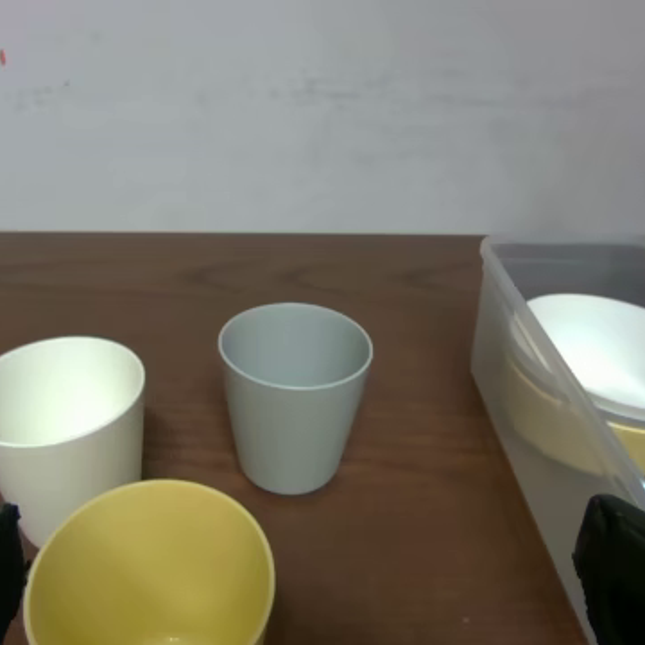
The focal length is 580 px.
If the photo were cut vertically halfway between the yellow cup @ [151, 572] and the white cup @ [294, 348], would the yellow cup @ [151, 572] be on the right or left piece?
left
Ranking the objects by how close they appear to the image's bottom edge, closest first, does the white cup @ [294, 348] rank above the yellow cup @ [151, 572]?
no
Hand placement for shoving the yellow cup @ [151, 572] away from the gripper: left or right side of it, from the camera's view?
right
If both were the same real size, which would look smaller in the photo: the white cup @ [294, 348] or the yellow cup @ [151, 572]?
the white cup
